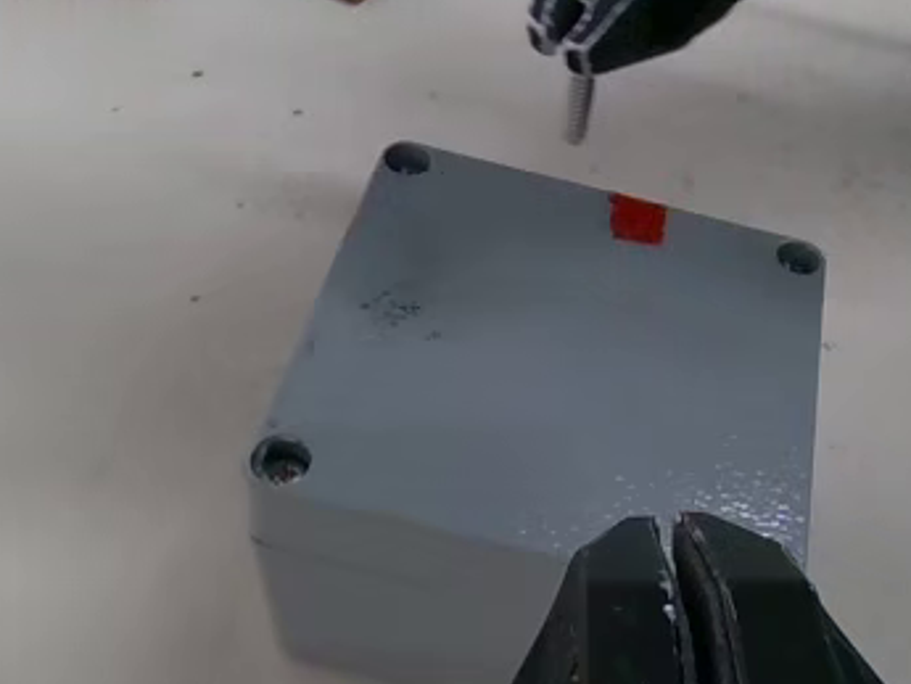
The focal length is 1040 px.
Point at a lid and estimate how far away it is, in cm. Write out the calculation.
Pixel: (542, 376)
Edges: (304, 340), (818, 372)
Apparent size = sqrt((818 - 304)^2 + (372 - 340)^2) = 515 px
Real size ≈ 7.5 cm
Depth = focal length * real size / apparent size = 1040 * 7.5 / 515 = 15.1 cm
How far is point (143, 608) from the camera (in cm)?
17.0
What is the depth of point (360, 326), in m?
0.145
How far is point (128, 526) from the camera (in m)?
0.178
